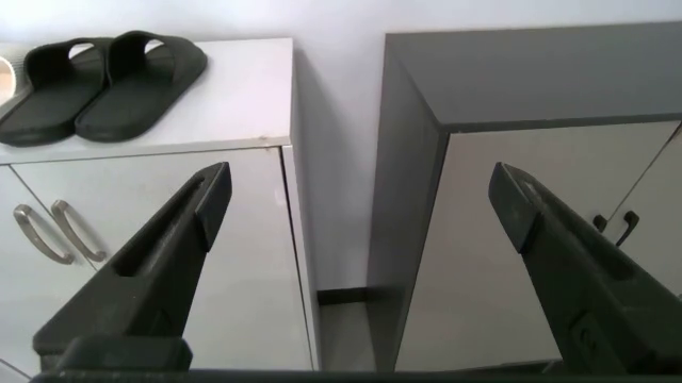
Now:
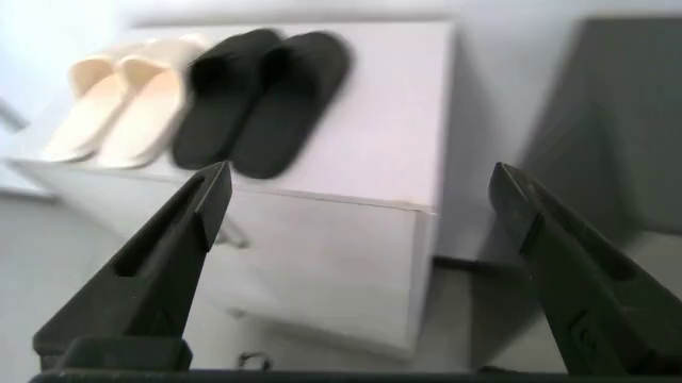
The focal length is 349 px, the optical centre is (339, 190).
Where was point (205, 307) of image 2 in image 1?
out of view
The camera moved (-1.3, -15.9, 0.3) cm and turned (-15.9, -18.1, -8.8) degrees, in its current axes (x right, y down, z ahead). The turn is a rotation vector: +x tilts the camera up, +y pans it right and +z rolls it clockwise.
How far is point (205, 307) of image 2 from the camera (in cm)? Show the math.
In image 1: out of view, so can't triangulate
Estimated depth ≈ 103.4 cm
